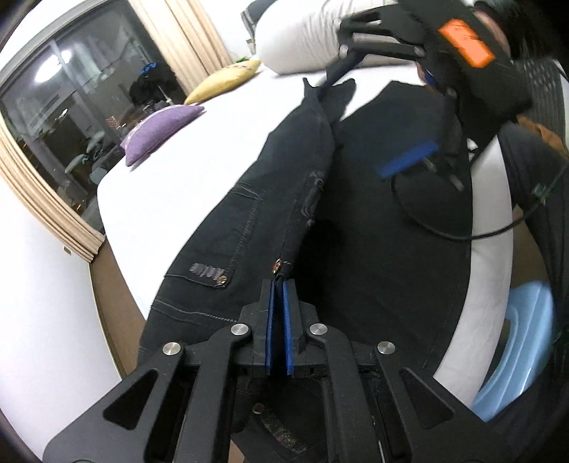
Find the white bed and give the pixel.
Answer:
(185,160)

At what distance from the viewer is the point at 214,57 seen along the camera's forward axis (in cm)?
257.6

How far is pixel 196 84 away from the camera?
8.740 feet

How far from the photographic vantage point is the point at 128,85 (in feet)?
6.84

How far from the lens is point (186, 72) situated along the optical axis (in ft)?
8.06

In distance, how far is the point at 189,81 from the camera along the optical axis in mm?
2570

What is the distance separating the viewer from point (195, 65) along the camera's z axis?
2476 mm

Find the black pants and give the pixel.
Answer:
[270, 185]

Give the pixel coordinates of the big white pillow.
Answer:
(295, 43)

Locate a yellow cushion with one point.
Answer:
[221, 80]

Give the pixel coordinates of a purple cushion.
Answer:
[160, 130]

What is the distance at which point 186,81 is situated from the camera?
100.28 inches

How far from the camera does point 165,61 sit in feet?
7.06
